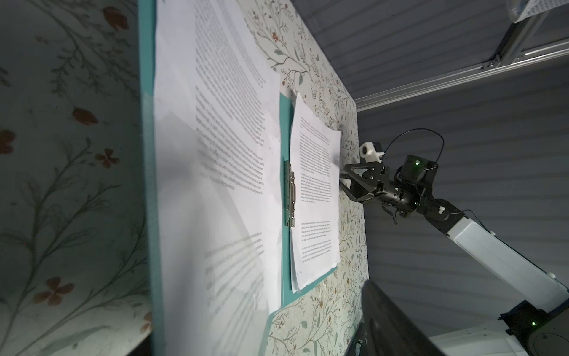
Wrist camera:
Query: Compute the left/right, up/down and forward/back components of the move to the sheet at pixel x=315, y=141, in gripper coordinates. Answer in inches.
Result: 2.7 in right, 1.4 in down and 13.5 in forward
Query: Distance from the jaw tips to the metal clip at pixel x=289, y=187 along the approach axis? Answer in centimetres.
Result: 20.9 cm
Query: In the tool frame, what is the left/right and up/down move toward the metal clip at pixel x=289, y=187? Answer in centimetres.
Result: 1.0 cm right and 6.3 cm down
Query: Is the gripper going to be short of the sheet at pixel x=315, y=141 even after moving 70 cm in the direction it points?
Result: no
